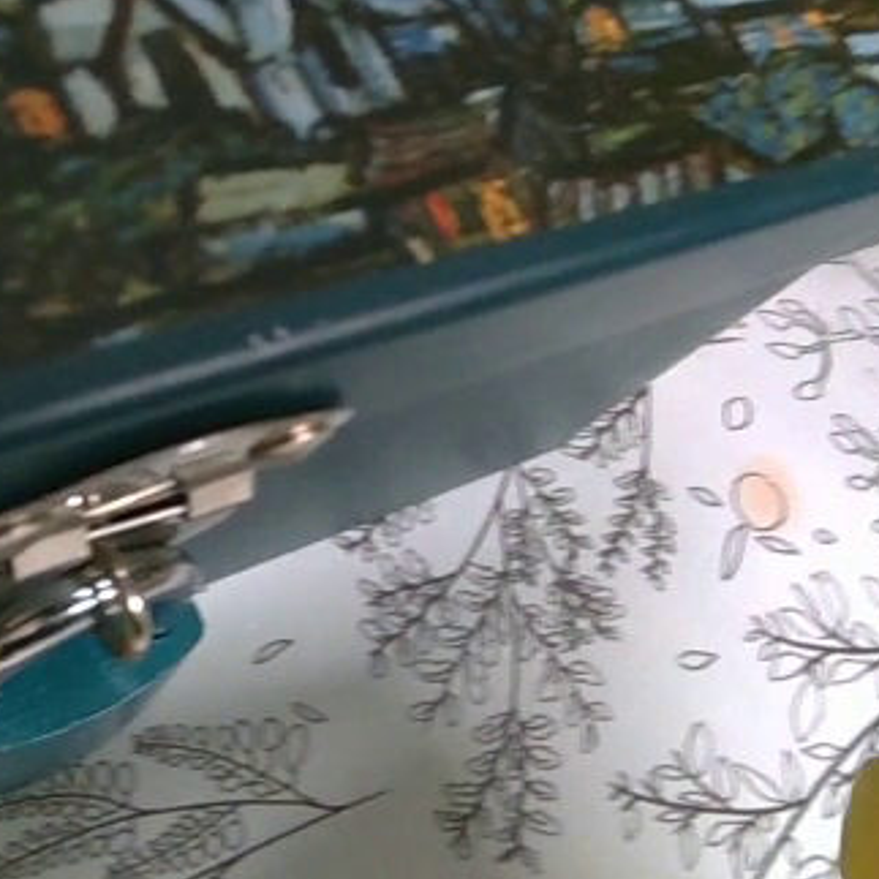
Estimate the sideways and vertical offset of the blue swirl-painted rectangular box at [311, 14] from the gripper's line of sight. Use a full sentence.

The alignment correction needed for the blue swirl-painted rectangular box at [311, 14] in the tool frame is 0.1 inches left and 2.6 inches up.

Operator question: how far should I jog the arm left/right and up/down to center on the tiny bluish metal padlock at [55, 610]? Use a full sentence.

Depth aside, aligning with the tiny bluish metal padlock at [55, 610] needs a move of 0.8 inches left and 1.0 inches up.

